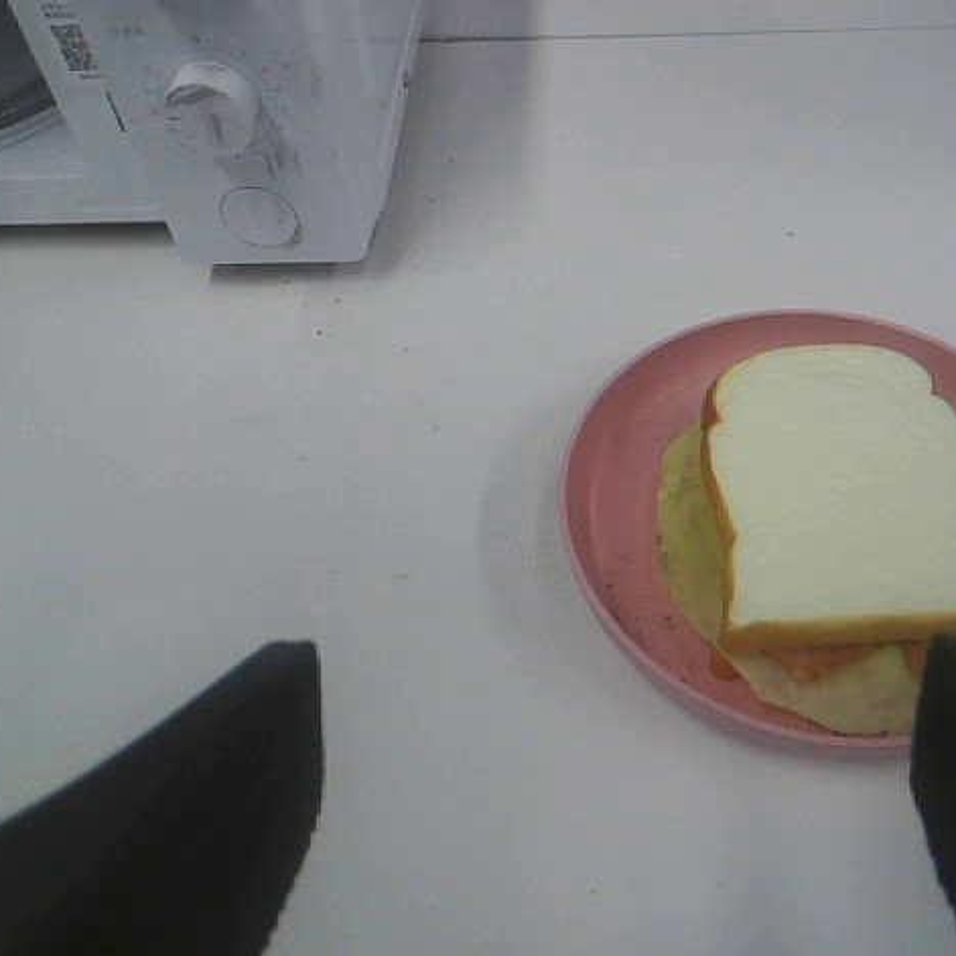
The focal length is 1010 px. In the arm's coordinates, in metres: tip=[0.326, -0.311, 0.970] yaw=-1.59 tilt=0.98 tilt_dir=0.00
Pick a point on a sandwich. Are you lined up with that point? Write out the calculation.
Sandwich: at (855, 500)
Going straight down, the gripper lands: below the image
Gap right in the image ≈ 0.089 m
Gap up in the image ≈ 0.156 m
Image right, in the arm's axes = (cos(yaw), sin(yaw)) = (cos(-1.59), sin(-1.59)) = (-0.019, -1.000)
Image up, in the arm's axes = (-sin(yaw), cos(yaw)) = (1.000, -0.019)
Move = gap right × image right + gap up × image up = 0.089 × (-0.019, -1.000) + 0.156 × (1.000, -0.019) = (0.154, -0.092) m
Target = tip + move = (0.326, -0.311) + (0.154, -0.092) = (0.480, -0.403) m
Length of the move = √(0.154² + (-0.092)²) = 0.179 m
Lined up (within 0.02 m)? 0.179 ≥ 0.02, so no
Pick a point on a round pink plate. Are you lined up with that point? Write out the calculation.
Round pink plate: at (585, 488)
Going straight down, the gripper lands: below the image
Gap right in the image ≈ -0.012 m
Gap up in the image ≈ 0.189 m
Image right, in the arm's axes = (cos(yaw), sin(yaw)) = (cos(-1.59), sin(-1.59)) = (-0.019, -1.000)
Image up, in the arm's axes = (-sin(yaw), cos(yaw)) = (1.000, -0.019)
Move = gap right × image right + gap up × image up = -0.012 × (-0.019, -1.000) + 0.189 × (1.000, -0.019) = (0.189, 0.008) m
Target = tip + move = (0.326, -0.311) + (0.189, 0.008) = (0.515, -0.303) m
Length of the move = √(0.189² + 0.008²) = 0.189 m
Lined up (within 0.02 m)? 0.189 ≥ 0.02, so no
